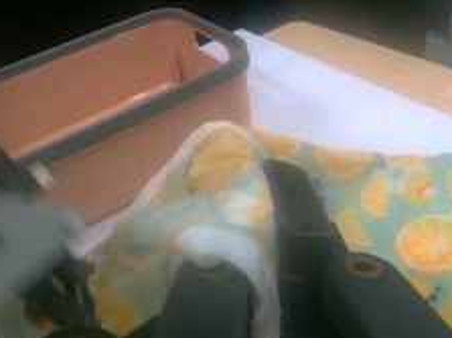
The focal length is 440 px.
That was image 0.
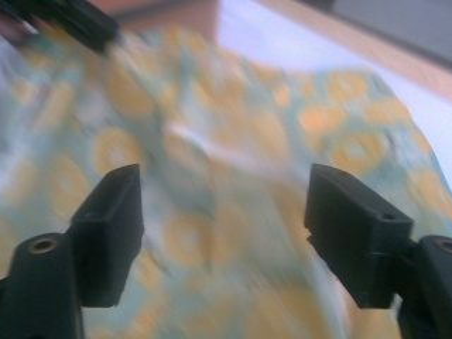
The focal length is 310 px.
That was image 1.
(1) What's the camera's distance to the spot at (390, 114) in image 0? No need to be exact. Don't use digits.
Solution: four hundred eleven millimetres
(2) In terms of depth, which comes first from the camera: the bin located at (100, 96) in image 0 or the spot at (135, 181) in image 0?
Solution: the spot at (135, 181) in image 0
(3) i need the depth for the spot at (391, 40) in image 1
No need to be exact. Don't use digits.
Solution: one thousand six hundred fifty millimetres
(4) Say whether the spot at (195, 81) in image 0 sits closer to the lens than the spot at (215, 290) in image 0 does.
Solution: no
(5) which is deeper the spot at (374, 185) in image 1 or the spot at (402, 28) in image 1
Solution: the spot at (402, 28) in image 1
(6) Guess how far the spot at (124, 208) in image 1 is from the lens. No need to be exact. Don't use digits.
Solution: seventy-eight millimetres
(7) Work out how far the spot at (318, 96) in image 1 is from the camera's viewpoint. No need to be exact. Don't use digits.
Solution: three hundred sixty-three millimetres
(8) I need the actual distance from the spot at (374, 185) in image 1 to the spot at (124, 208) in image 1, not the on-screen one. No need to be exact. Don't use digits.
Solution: two hundred forty millimetres
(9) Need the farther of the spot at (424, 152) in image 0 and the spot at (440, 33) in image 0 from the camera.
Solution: the spot at (440, 33) in image 0
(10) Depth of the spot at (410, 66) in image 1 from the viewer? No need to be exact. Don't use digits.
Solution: four hundred sixty-two millimetres
